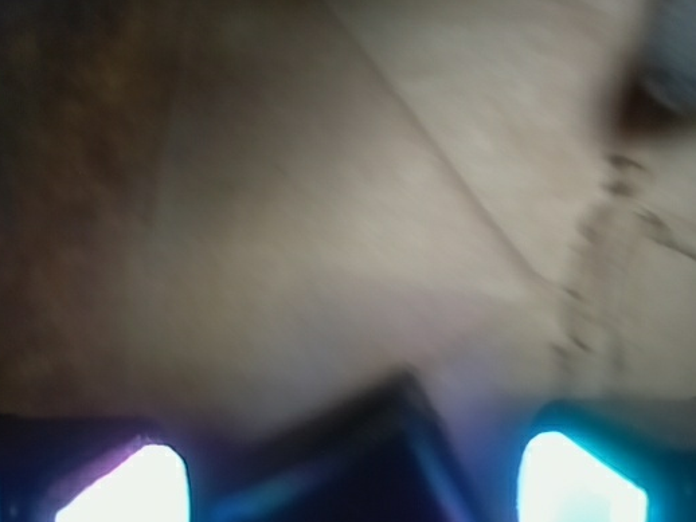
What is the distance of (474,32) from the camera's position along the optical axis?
8.5 cm

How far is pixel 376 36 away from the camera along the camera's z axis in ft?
0.291

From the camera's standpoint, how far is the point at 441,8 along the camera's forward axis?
0.284 ft

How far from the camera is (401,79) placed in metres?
0.088

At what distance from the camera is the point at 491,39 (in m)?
0.084
